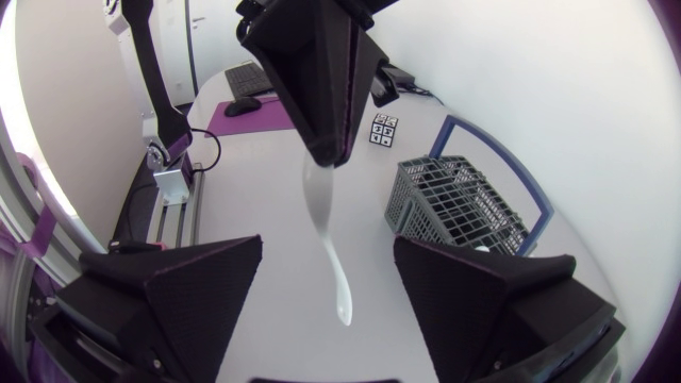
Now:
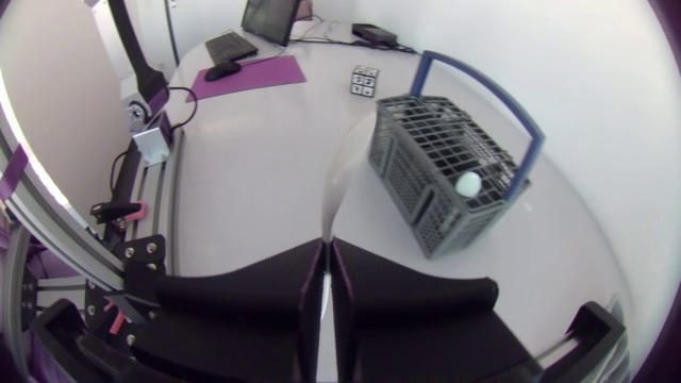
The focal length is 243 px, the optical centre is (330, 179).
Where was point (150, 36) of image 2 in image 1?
[169, 55]
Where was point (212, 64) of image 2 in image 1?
[232, 97]
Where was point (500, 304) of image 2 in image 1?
hidden
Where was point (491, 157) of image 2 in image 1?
[502, 222]
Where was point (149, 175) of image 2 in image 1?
[168, 215]
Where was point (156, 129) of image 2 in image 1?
[177, 171]
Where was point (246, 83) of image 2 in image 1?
[266, 123]
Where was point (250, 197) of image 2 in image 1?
[270, 247]
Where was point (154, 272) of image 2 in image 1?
hidden
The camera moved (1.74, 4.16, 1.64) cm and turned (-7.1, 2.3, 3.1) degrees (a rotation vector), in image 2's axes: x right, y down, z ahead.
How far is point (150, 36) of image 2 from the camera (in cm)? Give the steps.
Same point in image 1: (169, 55)
Lens distortion: too large to triangulate
Depth by eye ≈ 175.9 cm
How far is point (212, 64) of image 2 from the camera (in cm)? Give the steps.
Same point in image 1: (232, 97)
Lens distortion: too large to triangulate
Depth by eye ≈ 76.2 cm
